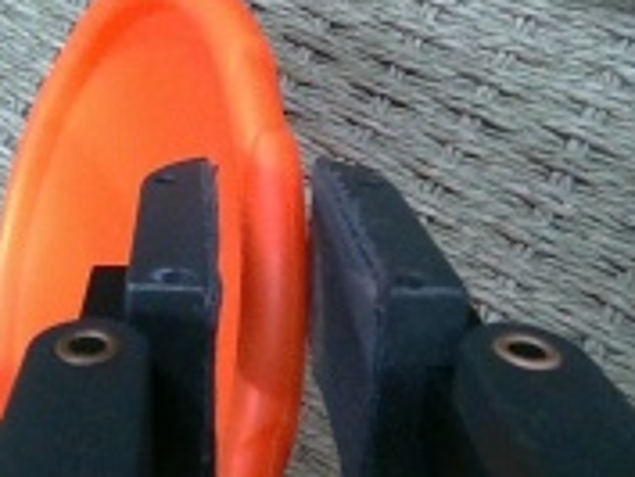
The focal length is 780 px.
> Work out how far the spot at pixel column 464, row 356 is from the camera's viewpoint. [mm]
approximately 72 millimeters
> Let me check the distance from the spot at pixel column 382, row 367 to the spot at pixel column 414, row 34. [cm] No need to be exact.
approximately 17 centimeters
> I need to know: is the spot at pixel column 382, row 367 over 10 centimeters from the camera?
no
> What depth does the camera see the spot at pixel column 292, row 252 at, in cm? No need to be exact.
approximately 9 centimeters
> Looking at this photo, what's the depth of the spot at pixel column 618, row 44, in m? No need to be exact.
approximately 0.23 meters
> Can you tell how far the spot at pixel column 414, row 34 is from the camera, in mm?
approximately 230 millimeters
